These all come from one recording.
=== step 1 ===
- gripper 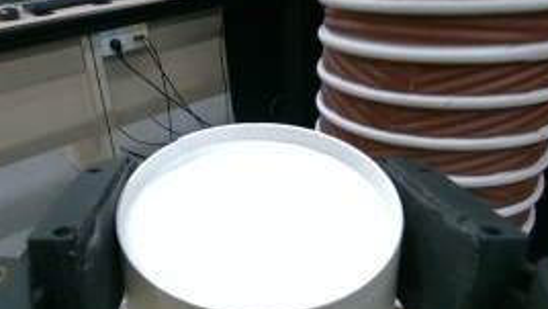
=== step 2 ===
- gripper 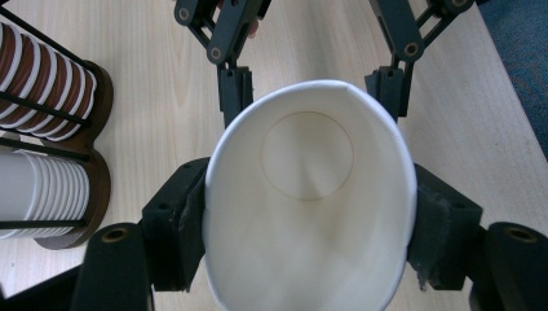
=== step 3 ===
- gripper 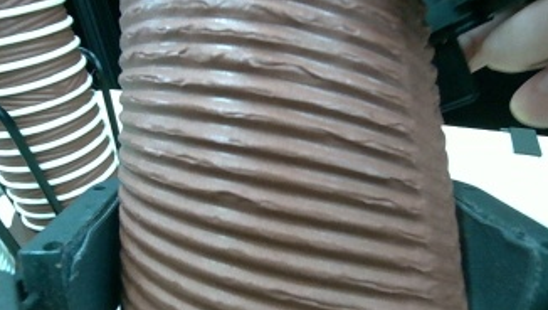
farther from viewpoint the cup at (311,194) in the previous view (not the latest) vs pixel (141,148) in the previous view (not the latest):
pixel (141,148) in the previous view (not the latest)
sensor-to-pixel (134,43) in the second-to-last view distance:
31.3 cm
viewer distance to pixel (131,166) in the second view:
27.6 cm
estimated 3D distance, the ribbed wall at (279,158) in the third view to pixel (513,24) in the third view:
11.0 cm
